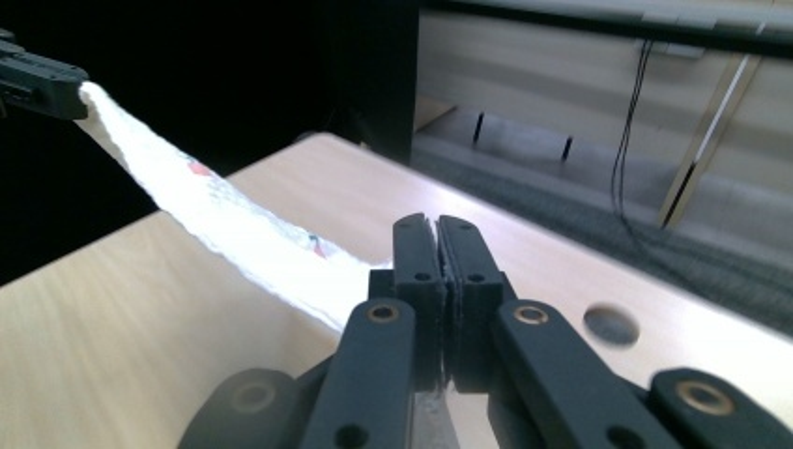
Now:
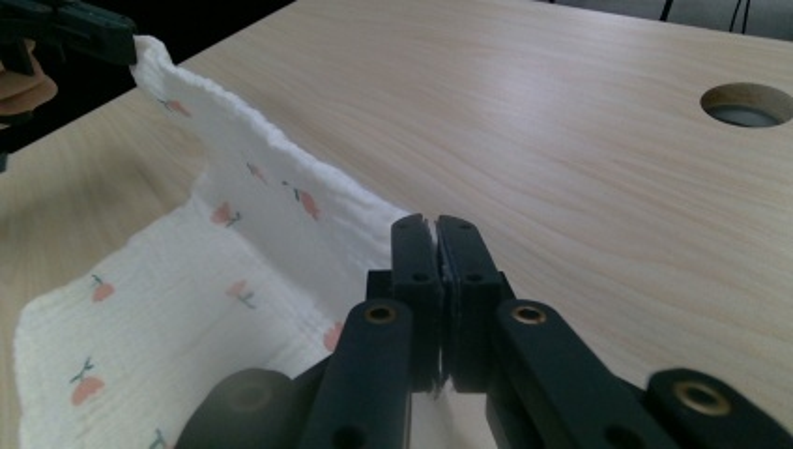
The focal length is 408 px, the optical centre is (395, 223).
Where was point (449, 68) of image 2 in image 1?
hidden
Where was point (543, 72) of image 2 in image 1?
hidden
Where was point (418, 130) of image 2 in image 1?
hidden
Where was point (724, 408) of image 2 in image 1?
on the gripper
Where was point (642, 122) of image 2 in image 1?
hidden
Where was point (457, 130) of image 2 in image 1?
hidden
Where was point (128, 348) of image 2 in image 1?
out of view
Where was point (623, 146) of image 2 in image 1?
hidden
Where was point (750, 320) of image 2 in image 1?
out of view
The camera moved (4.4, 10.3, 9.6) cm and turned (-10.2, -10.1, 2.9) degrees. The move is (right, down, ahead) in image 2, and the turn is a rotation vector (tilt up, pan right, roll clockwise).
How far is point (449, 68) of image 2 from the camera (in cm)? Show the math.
Same point in image 1: hidden, so can't triangulate
Depth ~ 36.6 cm
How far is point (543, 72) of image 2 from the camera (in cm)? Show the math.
Same point in image 1: hidden, so can't triangulate
Depth ~ 33.1 cm
